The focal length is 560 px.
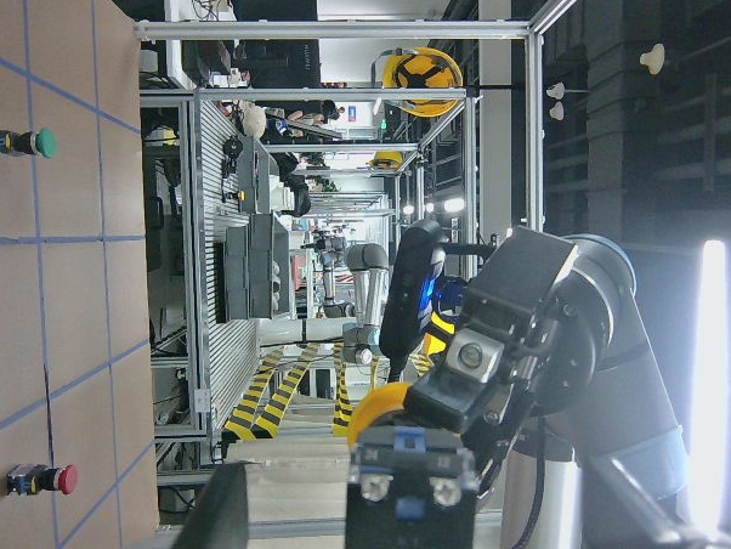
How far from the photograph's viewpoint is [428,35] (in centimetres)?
120.5

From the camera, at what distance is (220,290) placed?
6.785 feet

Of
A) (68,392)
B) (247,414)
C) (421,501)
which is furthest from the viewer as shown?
(247,414)

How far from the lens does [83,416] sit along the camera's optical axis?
97.4cm

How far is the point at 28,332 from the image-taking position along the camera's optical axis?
2.642ft

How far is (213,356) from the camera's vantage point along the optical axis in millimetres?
1987

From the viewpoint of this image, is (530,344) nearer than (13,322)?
Yes

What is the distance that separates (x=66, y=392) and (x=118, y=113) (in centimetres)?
57.5

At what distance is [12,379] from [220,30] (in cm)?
83.5

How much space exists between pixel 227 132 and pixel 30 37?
58.89 inches

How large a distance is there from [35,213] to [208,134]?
1203mm

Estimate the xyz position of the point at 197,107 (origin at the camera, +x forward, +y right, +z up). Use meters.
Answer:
(1.854, -0.554, 0.550)

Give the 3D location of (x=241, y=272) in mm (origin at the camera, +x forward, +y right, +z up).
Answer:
(2068, -457, 7)

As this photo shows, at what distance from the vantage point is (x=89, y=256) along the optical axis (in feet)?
3.309

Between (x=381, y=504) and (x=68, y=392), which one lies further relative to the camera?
(x=68, y=392)

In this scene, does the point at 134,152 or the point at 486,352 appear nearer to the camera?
the point at 486,352

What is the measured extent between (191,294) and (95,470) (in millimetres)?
897

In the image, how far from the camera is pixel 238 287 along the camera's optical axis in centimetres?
206.8

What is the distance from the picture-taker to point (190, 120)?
1845mm

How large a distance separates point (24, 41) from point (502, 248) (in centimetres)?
84.9

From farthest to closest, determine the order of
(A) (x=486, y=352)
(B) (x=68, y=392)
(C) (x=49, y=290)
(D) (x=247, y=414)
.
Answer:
1. (D) (x=247, y=414)
2. (B) (x=68, y=392)
3. (C) (x=49, y=290)
4. (A) (x=486, y=352)

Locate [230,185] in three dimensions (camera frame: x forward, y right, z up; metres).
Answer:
(2.271, -0.546, 0.360)

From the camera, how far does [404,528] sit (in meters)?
0.163
